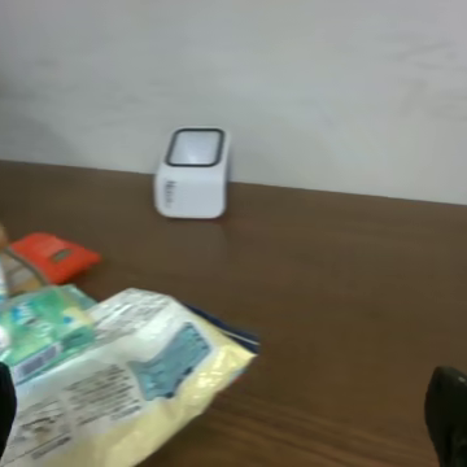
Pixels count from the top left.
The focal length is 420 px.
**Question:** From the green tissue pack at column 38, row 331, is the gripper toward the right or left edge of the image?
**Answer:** right

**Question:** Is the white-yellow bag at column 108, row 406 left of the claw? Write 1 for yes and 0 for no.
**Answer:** 1

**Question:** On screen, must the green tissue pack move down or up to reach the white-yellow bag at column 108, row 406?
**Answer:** down

